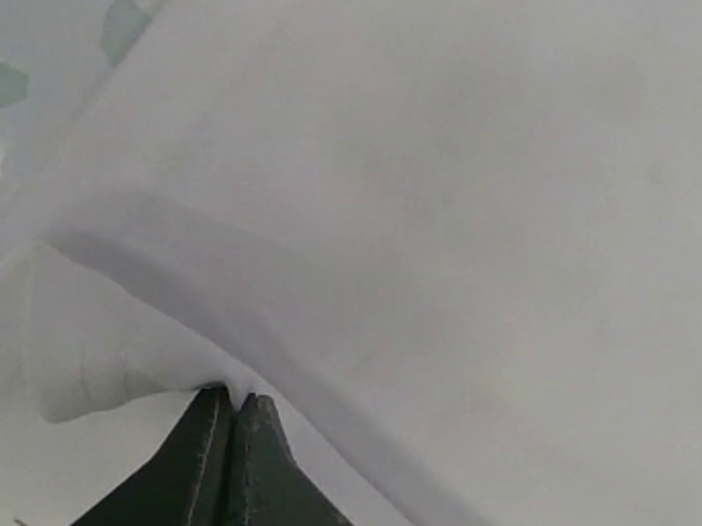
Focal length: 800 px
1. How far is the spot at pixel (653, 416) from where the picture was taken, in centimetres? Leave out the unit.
19.8
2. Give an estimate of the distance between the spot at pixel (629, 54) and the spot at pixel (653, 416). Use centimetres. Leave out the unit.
8.7
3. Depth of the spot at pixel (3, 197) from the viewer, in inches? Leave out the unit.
6.2
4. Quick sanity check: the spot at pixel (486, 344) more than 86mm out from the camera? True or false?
True
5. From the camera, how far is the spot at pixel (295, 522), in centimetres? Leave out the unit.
8.5
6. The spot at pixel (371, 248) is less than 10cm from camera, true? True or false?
False
